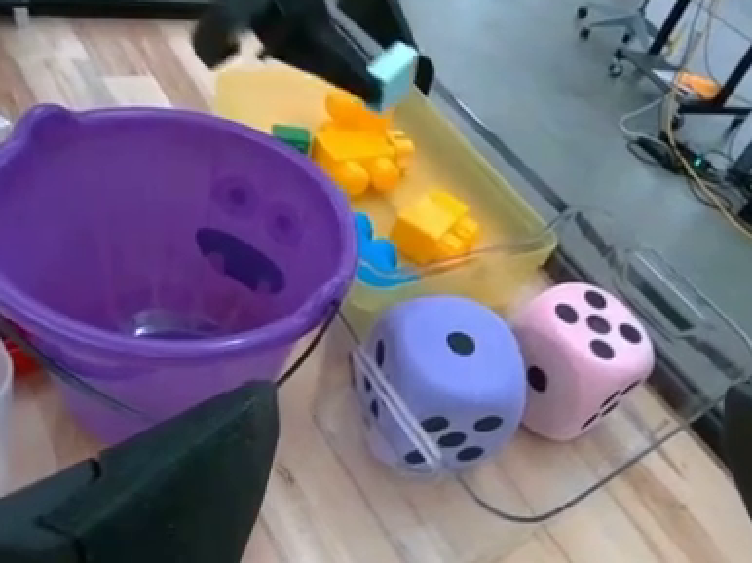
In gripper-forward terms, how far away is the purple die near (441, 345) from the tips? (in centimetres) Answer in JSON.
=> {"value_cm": 22.8}
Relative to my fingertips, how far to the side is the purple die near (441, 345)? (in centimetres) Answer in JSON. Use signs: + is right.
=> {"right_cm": -1.3}
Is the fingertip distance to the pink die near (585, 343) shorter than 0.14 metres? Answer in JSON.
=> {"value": false}
